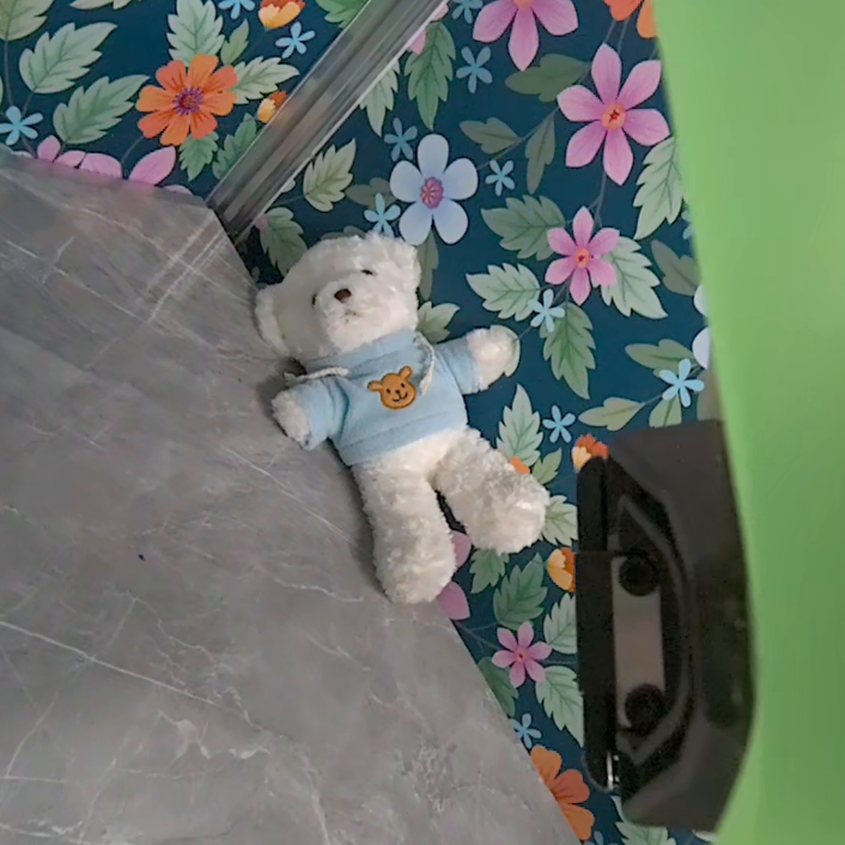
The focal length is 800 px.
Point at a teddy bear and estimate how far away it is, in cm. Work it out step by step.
Location: (377, 393)
Edges: (312, 245), (506, 552)
Size in pixels = √((506 − 312)² + (552 − 245)²) = 363 px
Real size ≈ 30.5 cm
Distance from the camera = focal length × real size / size in pixels = 800 × 30.5 / 363 = 67.2 cm
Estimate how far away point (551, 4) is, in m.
0.662
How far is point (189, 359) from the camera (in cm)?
62.9
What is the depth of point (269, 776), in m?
0.507
